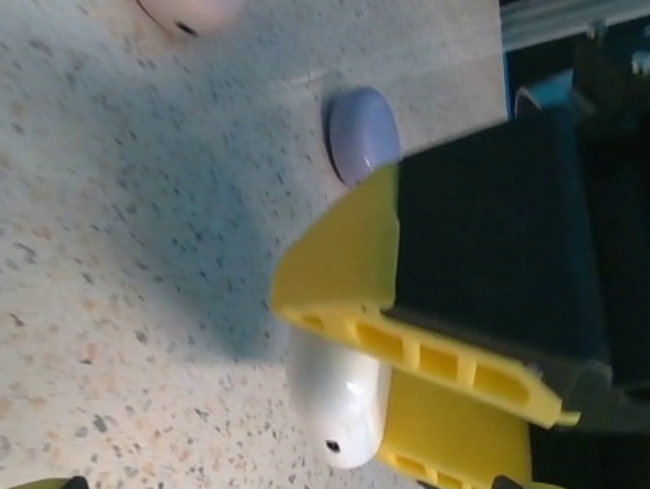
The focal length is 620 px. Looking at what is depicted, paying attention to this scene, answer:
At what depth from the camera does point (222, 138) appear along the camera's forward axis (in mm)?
211

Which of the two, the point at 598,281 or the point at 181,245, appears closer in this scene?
the point at 598,281

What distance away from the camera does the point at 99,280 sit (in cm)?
15.4

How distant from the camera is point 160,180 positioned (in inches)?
7.07

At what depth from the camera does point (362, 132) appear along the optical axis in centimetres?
27.8

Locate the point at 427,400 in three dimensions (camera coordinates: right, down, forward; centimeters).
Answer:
(3.0, 4.6, 18.1)

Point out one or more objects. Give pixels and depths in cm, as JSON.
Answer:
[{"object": "small purple case", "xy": [365, 132], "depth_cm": 27.8}]

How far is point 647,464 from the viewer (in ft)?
0.43

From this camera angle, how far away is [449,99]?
0.49 meters

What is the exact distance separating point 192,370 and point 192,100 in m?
0.09

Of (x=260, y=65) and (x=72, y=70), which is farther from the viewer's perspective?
(x=260, y=65)

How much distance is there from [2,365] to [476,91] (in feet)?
1.72

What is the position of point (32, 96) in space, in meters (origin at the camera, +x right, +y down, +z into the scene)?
(-0.069, -0.035, 0.143)

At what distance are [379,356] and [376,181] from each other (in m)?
0.04

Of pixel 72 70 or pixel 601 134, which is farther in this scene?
pixel 72 70

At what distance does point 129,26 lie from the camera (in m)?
0.18

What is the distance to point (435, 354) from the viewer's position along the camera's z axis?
0.12 m

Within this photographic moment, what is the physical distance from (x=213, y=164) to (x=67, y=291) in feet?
0.25
